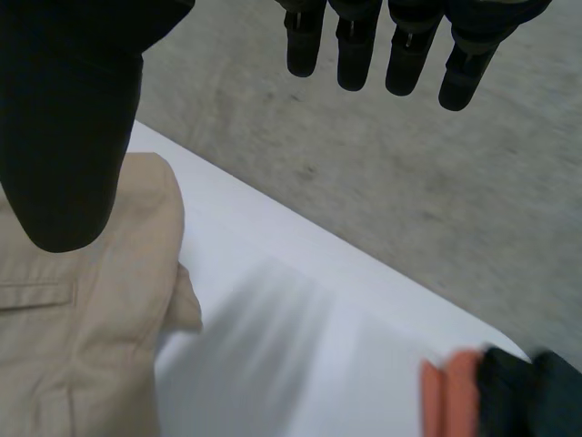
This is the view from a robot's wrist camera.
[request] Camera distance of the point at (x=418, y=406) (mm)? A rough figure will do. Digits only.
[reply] 338
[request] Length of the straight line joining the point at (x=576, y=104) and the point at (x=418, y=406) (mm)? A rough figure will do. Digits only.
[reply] 424
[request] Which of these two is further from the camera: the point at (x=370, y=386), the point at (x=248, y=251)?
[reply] point at (x=248, y=251)
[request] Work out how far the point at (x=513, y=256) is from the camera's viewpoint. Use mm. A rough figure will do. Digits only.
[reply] 539
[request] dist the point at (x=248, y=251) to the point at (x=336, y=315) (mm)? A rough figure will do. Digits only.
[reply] 129
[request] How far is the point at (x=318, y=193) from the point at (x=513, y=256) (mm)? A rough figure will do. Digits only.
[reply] 313
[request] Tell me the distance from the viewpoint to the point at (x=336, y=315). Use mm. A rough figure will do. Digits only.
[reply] 408
